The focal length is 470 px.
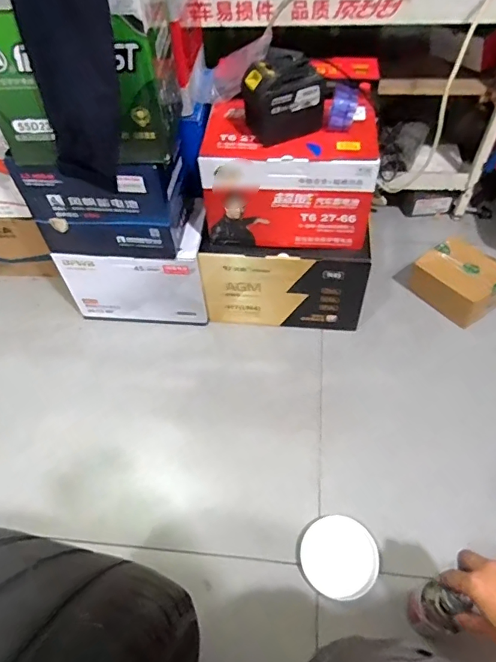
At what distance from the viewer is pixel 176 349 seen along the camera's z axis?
0.999 m

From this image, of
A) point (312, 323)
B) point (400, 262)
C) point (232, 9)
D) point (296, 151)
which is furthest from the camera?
point (400, 262)

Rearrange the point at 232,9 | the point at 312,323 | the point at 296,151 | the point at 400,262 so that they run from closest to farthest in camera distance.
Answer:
the point at 296,151
the point at 232,9
the point at 312,323
the point at 400,262

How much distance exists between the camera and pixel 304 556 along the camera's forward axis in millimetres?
727

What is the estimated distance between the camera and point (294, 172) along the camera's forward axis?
72.2 centimetres

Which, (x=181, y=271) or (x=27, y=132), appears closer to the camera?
(x=27, y=132)

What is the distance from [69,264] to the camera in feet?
2.879

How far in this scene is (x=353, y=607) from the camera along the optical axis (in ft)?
2.232

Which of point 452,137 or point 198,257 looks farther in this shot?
point 452,137

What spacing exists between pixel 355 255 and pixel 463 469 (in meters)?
0.428

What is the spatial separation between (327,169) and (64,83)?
1.247ft

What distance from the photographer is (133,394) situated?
3.061ft

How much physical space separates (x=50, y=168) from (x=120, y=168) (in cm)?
10.5

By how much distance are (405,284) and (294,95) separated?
1.670ft

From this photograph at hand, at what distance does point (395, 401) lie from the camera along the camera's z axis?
2.994 ft

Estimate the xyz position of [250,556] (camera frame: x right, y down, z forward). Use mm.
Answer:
(3, 352, 731)

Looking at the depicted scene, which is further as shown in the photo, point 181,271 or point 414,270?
point 414,270

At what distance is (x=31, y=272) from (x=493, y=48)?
1.059 metres

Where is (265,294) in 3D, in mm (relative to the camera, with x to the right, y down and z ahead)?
(34, -72, 924)

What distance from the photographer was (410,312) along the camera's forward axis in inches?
40.26

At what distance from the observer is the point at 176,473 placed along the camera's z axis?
0.829m

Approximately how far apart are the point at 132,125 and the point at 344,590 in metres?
0.734

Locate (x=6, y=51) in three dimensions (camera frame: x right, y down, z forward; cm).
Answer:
(-29.0, -33.6, 56.0)
